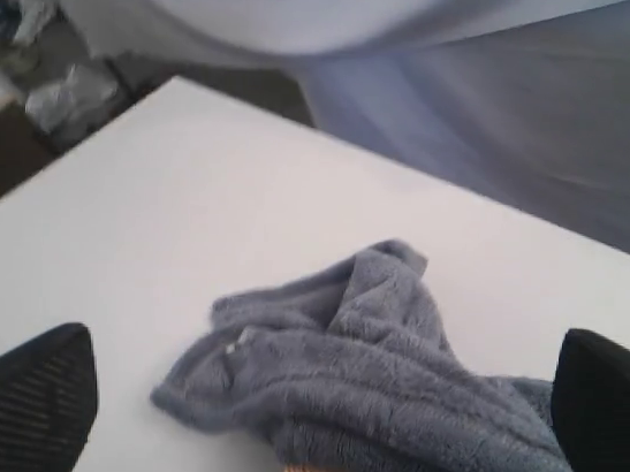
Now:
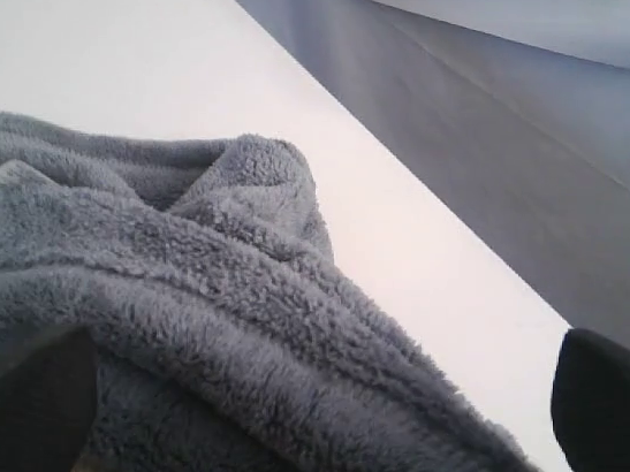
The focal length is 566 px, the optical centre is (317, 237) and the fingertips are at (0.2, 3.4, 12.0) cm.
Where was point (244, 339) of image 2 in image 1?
[358, 394]
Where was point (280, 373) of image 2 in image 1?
[375, 406]
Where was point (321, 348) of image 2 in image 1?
[394, 386]
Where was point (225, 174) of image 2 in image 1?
[356, 285]
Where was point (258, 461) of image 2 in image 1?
[380, 450]
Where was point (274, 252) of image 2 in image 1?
[372, 337]
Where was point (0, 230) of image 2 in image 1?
[253, 369]
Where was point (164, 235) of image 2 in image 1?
[317, 349]
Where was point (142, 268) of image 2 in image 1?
[310, 371]
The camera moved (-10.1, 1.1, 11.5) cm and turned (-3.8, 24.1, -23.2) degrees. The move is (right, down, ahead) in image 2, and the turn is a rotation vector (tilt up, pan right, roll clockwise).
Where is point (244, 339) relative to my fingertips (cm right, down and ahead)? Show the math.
In image 1: (358, 394)
Lens distortion: small
With the camera's turn undone = (358, 394) rotated by (3.8, -24.1, 23.2) degrees = (55, 319)
Parallax in x = 55 - 244 = -189 px
Pixels from centre = 55 - 317 = -262 px
Depth = (focal length · move right - pixels from centre · move ahead) / parallax = (566 · (-10.1) - (-262) · 11.5) / (-189) = (-5716.6 - (-3013)) / (-189) = -2703.6 / (-189) = 14.3 cm
Right of the camera = (x - centre x) · depth / focal length = (244 - 317) · 14.3 / 566 = -1.8 cm
Down from the camera = (y - centre y) · depth / focal length = (339 - 237) · 14.3 / 566 = 2.6 cm
Offset = (right, down, depth) - fingertips = (-1.8, 2.6, 14.3) - (0.2, 3.4, 12.0) = (-2.0, -0.8, 2.3) cm
If I closed now, would that point be between the fingertips? no
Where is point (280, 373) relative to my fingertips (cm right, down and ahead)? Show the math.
In image 1: (375, 406)
Lens distortion: small
With the camera's turn undone = (375, 406) rotated by (3.8, -24.1, 23.2) degrees = (68, 336)
Parallax in x = 68 - 280 = -212 px
Pixels from centre = 68 - 317 = -249 px
Depth = (focal length · move right - pixels from centre · move ahead) / parallax = (566 · (-10.1) - (-249) · 11.5) / (-212) = (-5716.6 - (-2863.5)) / (-212) = -2853.1 / (-212) = 13.5 cm
Right of the camera = (x - centre x) · depth / focal length = (280 - 317) · 13.5 / 566 = -0.9 cm
Down from the camera = (y - centre y) · depth / focal length = (373 - 237) · 13.5 / 566 = 3.2 cm
Offset = (right, down, depth) - fingertips = (-0.9, 3.2, 13.5) - (0.2, 3.4, 12.0) = (-1.1, -0.2, 1.5) cm
If I closed now, would that point be between the fingertips? maybe
